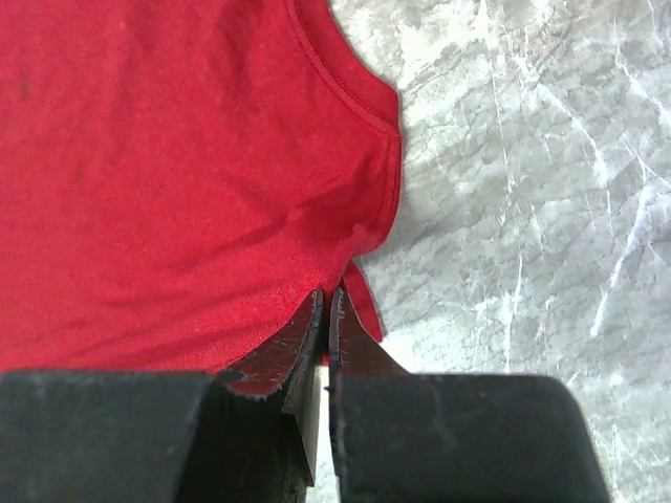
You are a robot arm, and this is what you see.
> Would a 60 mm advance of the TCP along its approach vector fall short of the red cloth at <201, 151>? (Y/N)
Y.
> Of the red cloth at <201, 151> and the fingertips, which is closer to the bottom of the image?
The fingertips.
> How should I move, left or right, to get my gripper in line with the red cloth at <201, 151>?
left
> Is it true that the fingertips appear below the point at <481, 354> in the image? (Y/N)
N.
